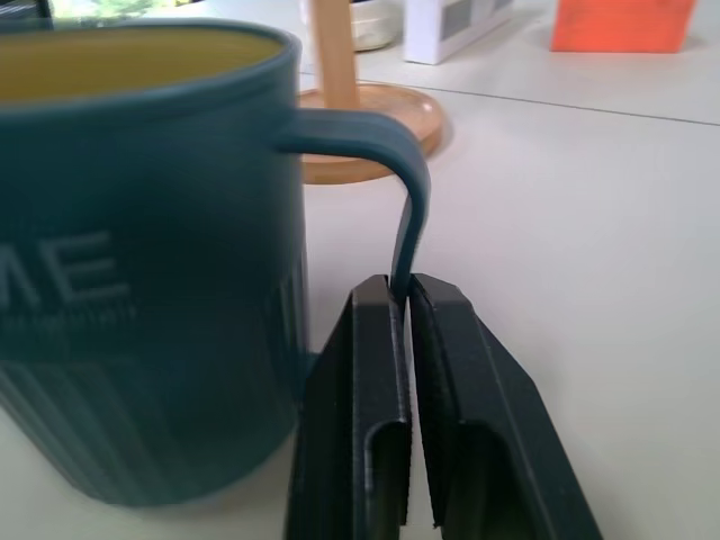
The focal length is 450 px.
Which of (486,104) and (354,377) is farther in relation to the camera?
(486,104)

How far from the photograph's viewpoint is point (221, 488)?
0.11 meters

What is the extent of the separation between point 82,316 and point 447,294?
61mm

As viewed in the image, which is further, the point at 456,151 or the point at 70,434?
the point at 456,151

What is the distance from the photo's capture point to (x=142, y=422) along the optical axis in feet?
0.29

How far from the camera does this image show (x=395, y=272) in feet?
0.29

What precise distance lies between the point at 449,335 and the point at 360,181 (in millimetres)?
188

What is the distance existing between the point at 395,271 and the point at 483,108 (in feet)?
0.88

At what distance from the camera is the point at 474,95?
339 millimetres

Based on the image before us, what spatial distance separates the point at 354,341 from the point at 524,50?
1.427 ft

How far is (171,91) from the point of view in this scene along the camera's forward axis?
61 mm

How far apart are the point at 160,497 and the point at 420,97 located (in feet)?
0.89

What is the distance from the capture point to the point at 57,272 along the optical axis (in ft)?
0.21

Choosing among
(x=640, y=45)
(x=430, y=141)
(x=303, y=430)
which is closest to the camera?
(x=303, y=430)

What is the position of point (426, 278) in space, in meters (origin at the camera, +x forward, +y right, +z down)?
(0.088, 0.014, 0.002)

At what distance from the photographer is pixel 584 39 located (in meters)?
0.38

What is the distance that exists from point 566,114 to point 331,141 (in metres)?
0.28

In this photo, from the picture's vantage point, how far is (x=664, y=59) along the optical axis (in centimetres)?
36.2

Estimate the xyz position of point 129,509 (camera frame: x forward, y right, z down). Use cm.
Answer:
(10.7, -5.5, 5.9)

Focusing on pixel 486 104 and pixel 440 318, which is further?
pixel 486 104

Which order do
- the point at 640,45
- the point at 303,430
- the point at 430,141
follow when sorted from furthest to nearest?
the point at 640,45 > the point at 430,141 > the point at 303,430

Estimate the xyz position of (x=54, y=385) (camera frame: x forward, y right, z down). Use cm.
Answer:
(7.8, -5.3, 2.1)

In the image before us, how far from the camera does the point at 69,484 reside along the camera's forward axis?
11.3cm
